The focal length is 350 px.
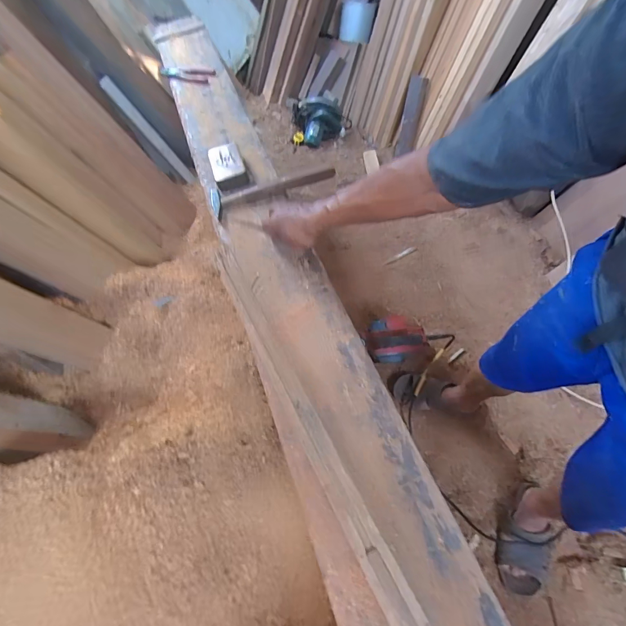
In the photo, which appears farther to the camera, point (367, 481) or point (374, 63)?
point (374, 63)

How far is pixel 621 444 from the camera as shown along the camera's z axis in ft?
1.712

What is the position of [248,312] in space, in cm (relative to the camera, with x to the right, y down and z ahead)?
(-9.4, 0.0, 51.2)

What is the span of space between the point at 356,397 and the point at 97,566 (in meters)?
0.435

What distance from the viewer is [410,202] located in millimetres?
441

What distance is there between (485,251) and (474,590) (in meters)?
1.289

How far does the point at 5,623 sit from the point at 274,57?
2.454m

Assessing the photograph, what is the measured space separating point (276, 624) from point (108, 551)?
302mm

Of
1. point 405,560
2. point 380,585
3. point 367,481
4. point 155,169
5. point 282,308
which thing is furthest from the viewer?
point 155,169

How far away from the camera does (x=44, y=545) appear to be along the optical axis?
49.2 centimetres

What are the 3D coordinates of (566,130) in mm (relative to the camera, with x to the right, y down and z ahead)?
(171, -123, 236)

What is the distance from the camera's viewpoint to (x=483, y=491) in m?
1.017

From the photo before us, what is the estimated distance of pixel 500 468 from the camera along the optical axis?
1045 mm

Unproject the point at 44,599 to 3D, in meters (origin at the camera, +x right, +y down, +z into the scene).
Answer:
(-0.352, 0.376, 0.458)

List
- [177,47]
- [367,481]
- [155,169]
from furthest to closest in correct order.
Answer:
[155,169] > [177,47] > [367,481]

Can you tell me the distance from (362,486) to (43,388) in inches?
29.95

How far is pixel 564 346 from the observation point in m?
0.606

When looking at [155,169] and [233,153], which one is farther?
[155,169]

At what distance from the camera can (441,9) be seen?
148.7 centimetres

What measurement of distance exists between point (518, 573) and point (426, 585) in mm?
745

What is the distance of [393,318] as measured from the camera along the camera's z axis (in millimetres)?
1225

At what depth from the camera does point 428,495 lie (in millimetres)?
450

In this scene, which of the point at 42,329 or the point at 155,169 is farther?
the point at 155,169
